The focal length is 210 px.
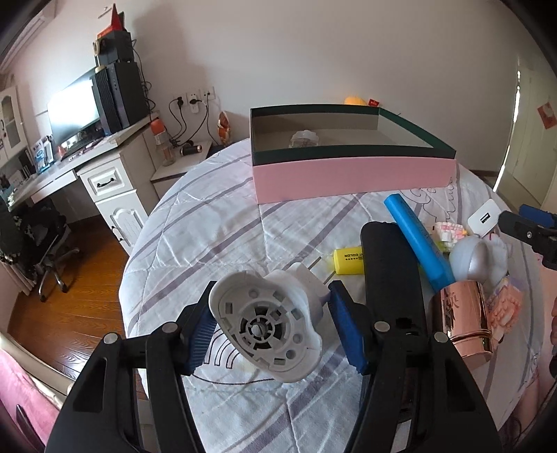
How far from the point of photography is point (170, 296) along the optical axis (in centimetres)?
14.8

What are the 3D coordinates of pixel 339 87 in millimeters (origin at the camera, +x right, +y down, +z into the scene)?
(416, -894, 1089)

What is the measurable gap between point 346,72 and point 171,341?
4.858 feet

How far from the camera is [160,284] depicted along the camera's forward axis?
0.513 feet

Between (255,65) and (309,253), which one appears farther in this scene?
(255,65)

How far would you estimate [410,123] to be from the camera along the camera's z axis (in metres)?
0.285

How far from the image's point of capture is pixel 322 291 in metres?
0.103

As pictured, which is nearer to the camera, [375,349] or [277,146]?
[375,349]

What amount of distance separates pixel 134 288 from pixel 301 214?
0.570 ft

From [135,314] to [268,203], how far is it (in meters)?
0.169

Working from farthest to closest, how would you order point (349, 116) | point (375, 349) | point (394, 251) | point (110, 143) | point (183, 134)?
point (183, 134) > point (110, 143) > point (349, 116) > point (394, 251) > point (375, 349)

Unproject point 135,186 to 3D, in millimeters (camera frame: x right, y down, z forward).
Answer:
(-629, -198, 823)

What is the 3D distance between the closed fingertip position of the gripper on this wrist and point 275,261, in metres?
0.039

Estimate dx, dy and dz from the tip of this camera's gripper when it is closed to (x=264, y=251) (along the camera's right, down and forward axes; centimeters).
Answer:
(-0.7, -1.7, 4.7)

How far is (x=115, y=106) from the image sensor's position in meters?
0.698

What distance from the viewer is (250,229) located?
0.199m

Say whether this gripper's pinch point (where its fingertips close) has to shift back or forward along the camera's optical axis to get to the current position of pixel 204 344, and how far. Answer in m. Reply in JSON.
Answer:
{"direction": "back", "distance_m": 0.049}

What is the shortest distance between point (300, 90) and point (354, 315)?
134.3 centimetres

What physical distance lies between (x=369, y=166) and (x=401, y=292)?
14.4 cm

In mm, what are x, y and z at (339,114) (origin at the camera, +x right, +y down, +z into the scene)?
(135, -234, 376)

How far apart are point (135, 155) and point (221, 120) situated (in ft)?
1.700

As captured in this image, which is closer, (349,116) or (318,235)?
(318,235)

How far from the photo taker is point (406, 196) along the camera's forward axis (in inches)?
8.74

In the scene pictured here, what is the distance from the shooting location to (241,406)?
9.1 centimetres

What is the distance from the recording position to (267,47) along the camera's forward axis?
2.922 feet

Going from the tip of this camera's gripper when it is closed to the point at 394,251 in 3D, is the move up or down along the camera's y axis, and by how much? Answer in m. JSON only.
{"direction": "up", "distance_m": 0.019}

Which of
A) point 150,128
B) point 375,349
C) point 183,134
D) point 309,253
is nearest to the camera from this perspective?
point 375,349
